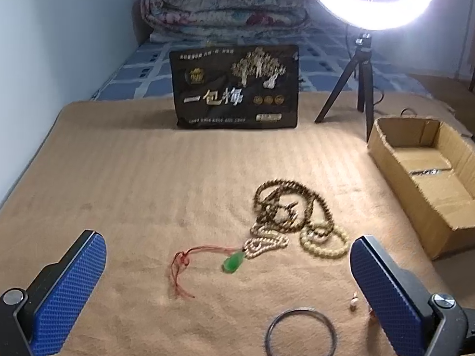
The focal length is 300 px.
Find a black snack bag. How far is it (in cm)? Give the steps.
Pixel: (246, 87)
Endpoints: (173, 87), (298, 87)
Span in the image = 298 - 173 = 125 px
Real span ≈ 23.4 cm
Distance from the camera = focal length * real span / span in the image = 300 * 23.4 / 125 = 56.2 cm
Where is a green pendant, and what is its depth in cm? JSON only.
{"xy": [233, 263], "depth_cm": 32.6}
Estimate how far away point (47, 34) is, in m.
0.543
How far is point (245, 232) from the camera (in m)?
0.366
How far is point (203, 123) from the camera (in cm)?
57.2
